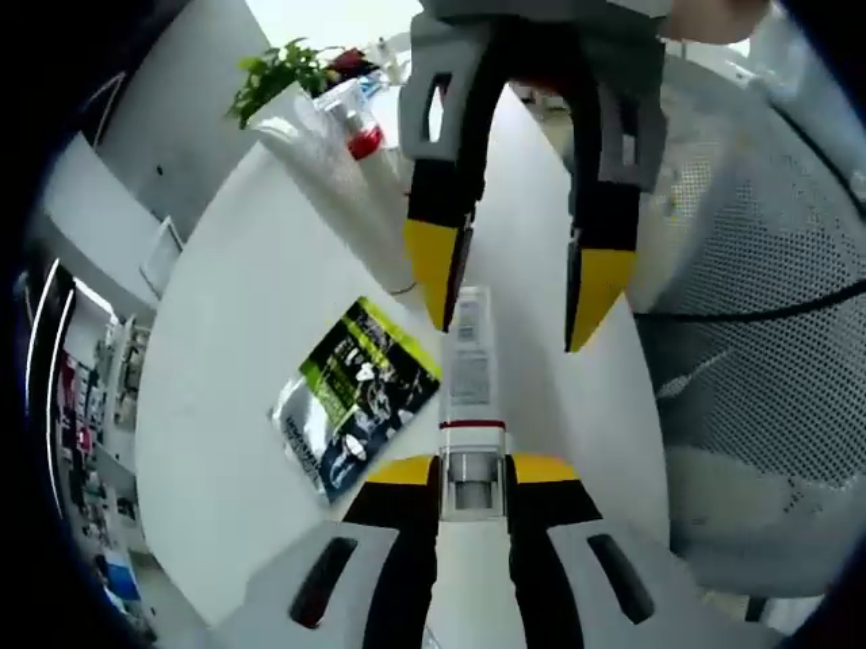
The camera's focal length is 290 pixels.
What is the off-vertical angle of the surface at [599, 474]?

About 90°.

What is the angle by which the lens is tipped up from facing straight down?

About 32°.

